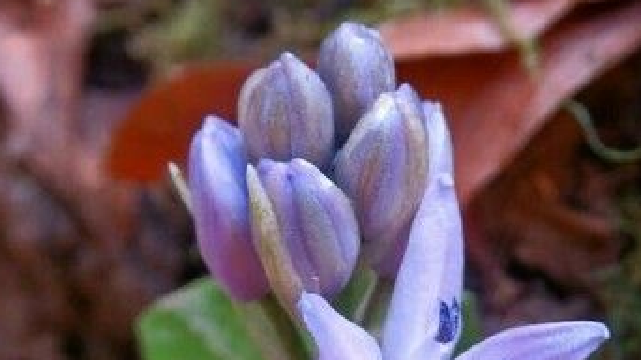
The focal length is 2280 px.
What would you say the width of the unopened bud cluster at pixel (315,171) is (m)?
0.012 m
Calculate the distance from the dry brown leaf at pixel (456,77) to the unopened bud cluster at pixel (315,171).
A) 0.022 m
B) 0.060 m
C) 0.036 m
C
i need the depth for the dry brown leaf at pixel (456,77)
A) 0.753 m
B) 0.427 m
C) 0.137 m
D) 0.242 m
C
